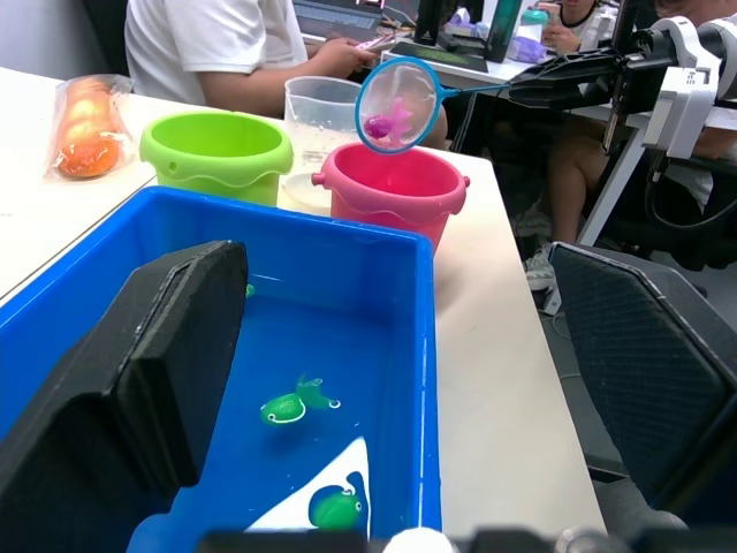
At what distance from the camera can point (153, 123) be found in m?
0.350

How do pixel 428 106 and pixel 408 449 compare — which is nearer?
pixel 408 449

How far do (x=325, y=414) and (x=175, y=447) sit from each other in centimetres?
18.4

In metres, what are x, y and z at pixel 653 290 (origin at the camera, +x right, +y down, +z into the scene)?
(0.043, 0.003, 0.067)

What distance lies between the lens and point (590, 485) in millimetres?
254

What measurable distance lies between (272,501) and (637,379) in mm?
178

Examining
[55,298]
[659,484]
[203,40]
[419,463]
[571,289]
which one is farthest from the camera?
[203,40]

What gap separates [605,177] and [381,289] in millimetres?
1426

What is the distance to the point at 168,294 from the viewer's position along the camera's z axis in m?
0.066

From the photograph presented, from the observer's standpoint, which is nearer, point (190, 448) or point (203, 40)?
point (190, 448)

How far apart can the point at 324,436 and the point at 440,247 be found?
0.255m

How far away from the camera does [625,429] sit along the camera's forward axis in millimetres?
72

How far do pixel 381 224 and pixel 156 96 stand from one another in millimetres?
766

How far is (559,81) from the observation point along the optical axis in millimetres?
336

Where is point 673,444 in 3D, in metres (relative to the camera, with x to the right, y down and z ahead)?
(0.043, 0.024, 0.062)

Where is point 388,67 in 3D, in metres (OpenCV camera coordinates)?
(0.017, -0.161, 0.350)

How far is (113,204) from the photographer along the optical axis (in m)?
0.415

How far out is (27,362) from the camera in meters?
0.197

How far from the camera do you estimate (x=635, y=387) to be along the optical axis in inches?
2.73

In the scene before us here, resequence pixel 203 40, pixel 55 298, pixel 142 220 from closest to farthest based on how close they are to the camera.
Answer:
pixel 55 298 → pixel 142 220 → pixel 203 40

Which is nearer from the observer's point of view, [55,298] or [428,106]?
[55,298]

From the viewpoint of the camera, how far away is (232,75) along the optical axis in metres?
0.830

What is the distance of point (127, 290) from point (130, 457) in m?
0.024
